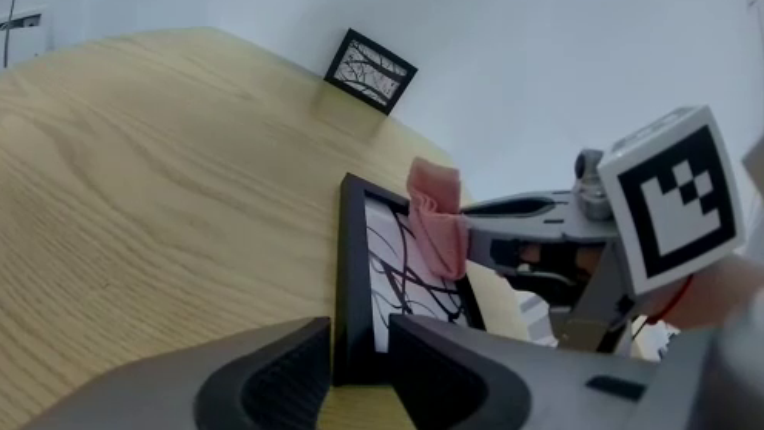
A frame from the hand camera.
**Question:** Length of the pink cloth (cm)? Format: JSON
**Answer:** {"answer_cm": 8.7}

